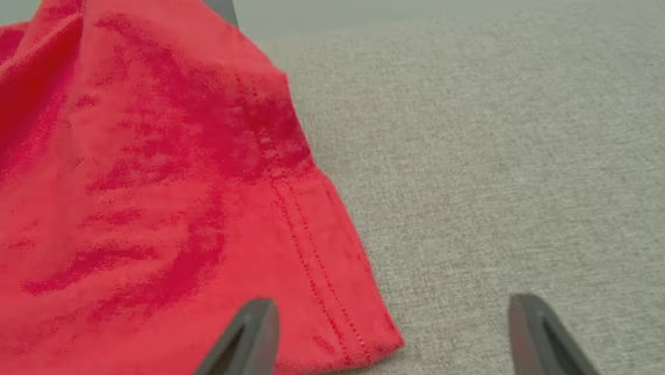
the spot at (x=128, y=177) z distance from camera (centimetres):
20.8
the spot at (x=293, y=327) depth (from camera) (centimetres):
16.8
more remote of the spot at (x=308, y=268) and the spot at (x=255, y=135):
spot at (x=255, y=135)
